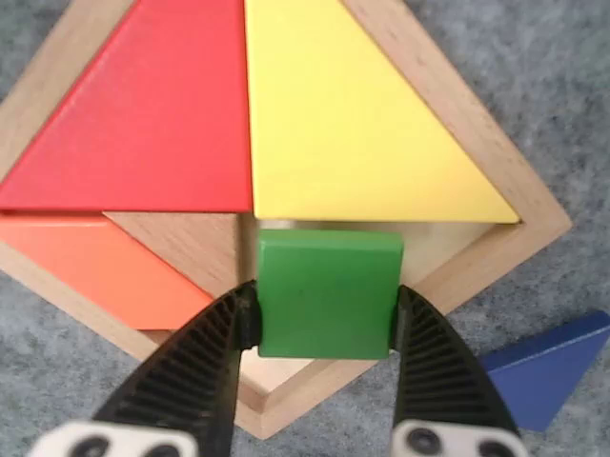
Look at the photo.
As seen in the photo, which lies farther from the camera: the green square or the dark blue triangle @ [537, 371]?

The dark blue triangle

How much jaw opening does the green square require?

3.6 centimeters

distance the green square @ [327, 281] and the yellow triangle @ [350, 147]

3.5 centimeters

